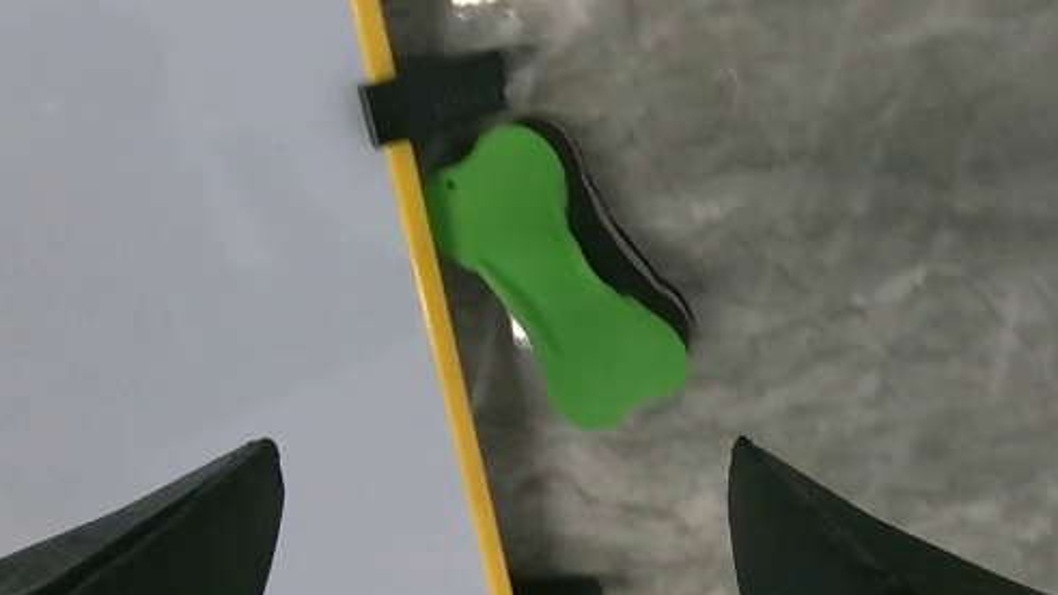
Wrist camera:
object width the green eraser @ <520, 216>: 0.033 m
point-to-point distance the whiteboard @ <117, 264>–the green eraser @ <520, 216>: 0.083 m
the whiteboard @ <117, 264> depth estimate: 0.167 m
